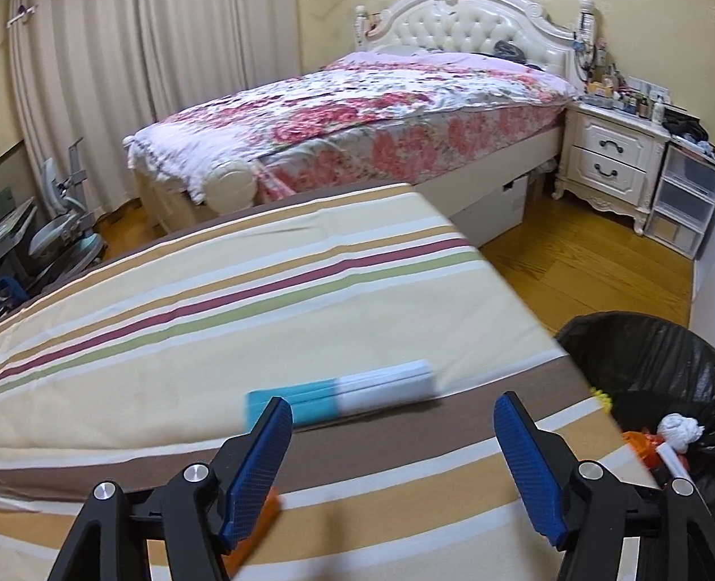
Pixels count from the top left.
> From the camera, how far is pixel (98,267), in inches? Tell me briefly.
Pixel (98,267) lies at roughly 13.1 in from the camera.
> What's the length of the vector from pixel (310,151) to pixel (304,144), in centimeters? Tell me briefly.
As the crow flies, pixel (310,151) to pixel (304,144) is 1.9 cm.
